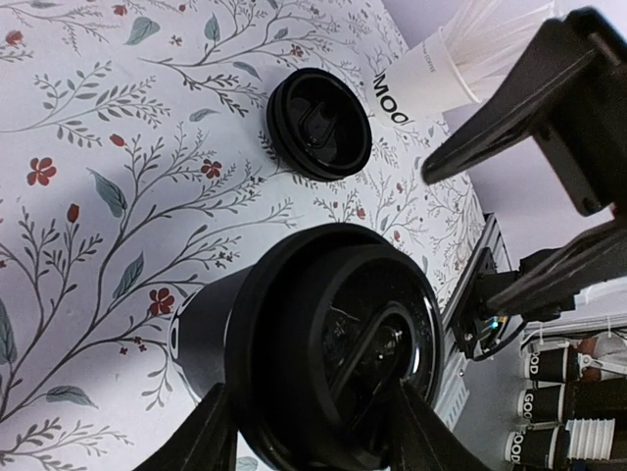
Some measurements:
- Which of the loose black lid or the floral tablecloth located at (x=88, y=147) is the shorter distance from the camera?
A. the loose black lid B. the floral tablecloth
- B
- What width must the gripper clear to close on the loose black lid?
A. 5.3 cm B. 1.9 cm C. 3.2 cm D. 8.7 cm
- D
